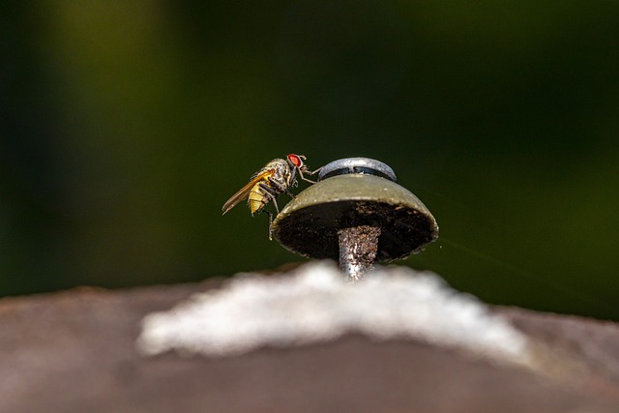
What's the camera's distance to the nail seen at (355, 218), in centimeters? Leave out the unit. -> 8.5
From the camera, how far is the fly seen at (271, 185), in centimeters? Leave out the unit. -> 10.1
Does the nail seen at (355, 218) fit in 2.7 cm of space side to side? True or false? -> True
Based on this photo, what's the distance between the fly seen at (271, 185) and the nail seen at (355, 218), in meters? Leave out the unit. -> 0.017
